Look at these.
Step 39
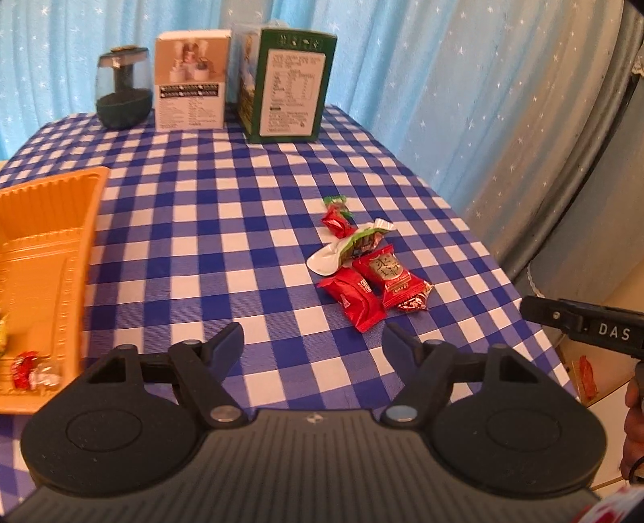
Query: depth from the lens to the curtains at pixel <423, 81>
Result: Around 71.5 centimetres.
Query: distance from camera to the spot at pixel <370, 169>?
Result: Around 48.8 centimetres.
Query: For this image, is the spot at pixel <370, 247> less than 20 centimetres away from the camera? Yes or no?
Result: No.
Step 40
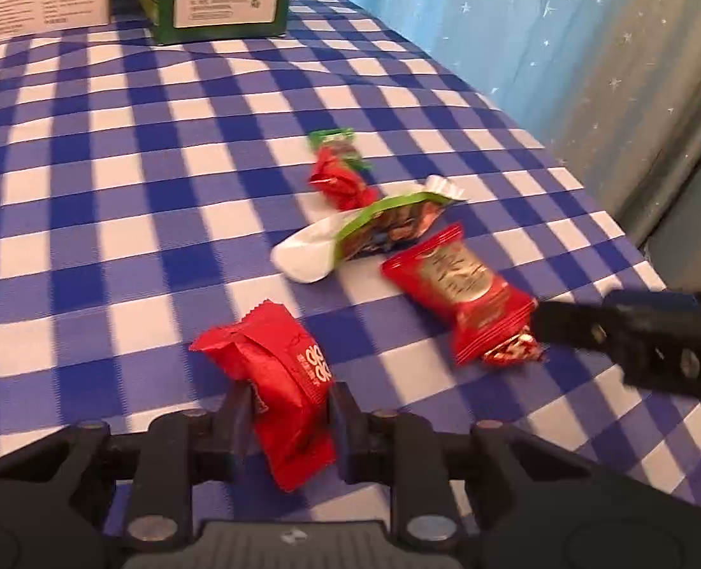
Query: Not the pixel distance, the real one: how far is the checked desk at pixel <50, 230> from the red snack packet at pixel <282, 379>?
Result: Around 15.7 centimetres.
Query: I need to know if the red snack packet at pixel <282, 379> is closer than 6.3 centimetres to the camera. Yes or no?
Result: No.
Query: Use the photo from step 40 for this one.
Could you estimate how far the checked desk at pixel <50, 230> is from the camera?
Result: Around 20.9 centimetres.
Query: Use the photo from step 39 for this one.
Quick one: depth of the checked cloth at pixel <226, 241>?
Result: Around 32.0 centimetres.
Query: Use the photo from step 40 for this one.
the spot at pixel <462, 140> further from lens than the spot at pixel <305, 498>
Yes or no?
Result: Yes.
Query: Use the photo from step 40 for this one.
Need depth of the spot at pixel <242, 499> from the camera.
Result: Around 15.8 centimetres.
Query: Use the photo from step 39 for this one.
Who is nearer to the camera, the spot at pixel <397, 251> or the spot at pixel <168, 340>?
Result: The spot at pixel <168, 340>.
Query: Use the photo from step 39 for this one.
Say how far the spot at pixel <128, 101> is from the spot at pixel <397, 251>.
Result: Around 55.4 centimetres.
